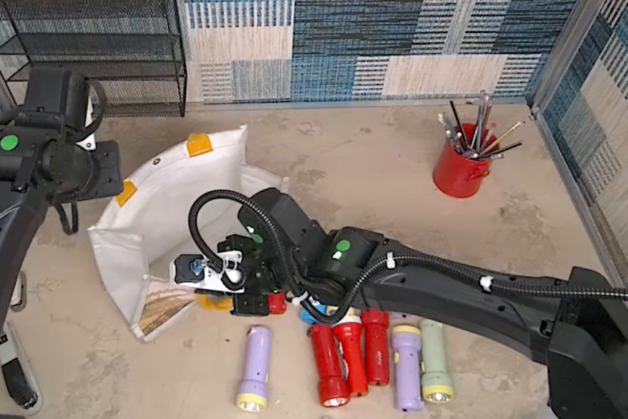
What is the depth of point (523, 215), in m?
1.048
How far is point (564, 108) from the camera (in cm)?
118.2
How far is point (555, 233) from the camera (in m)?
1.028
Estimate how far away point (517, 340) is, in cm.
48.3
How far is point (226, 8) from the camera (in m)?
1.087
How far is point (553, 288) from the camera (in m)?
0.485
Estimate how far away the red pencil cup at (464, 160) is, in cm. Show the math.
Opposite edges: (447, 194), (481, 125)
Actual size ≈ 14.7 cm
Apparent size = sqrt((481 - 447)^2 + (194 - 125)^2) = 77 px
Focal length ≈ 550 px
Depth = focal length * actual size / apparent size = 550 * 14.7 / 77 = 105.0 cm
